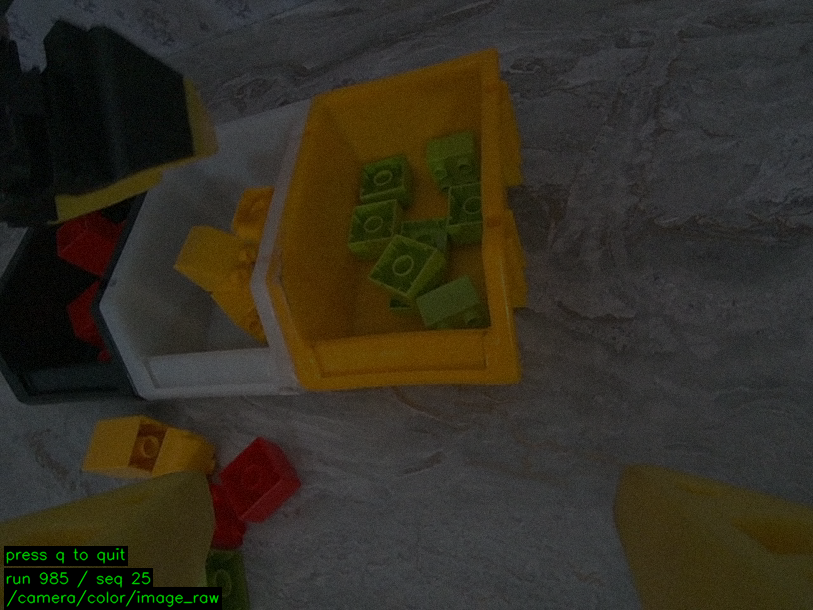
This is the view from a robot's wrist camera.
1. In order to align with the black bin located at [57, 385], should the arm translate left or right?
left
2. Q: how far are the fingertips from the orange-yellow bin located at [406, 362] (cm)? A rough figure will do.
16
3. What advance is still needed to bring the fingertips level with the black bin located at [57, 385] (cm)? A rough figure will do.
22
